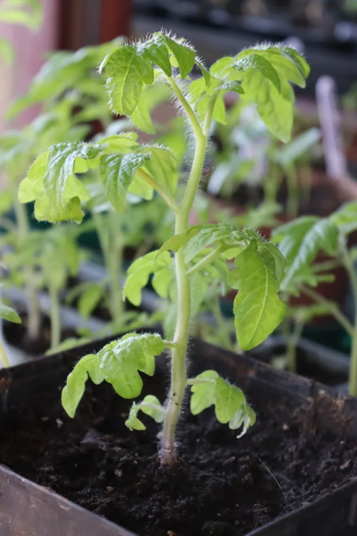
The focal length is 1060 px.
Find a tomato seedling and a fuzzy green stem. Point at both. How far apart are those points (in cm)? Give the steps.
Tomato seedling: pixel (188, 240), depth ≈ 34.5 cm
Fuzzy green stem: pixel (181, 292), depth ≈ 35.6 cm
Gap across the image ≈ 1.7 cm
Depth gap = 35.6 - 34.5 = 1.1 cm
Distance = √(gap across the image² + depth gap²) = √(1.7² + 1.1²) = 2.0 cm
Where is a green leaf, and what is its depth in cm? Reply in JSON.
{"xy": [256, 296], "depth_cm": 32.7}
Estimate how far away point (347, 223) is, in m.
0.46
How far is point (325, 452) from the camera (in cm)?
38.7
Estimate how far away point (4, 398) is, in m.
0.40
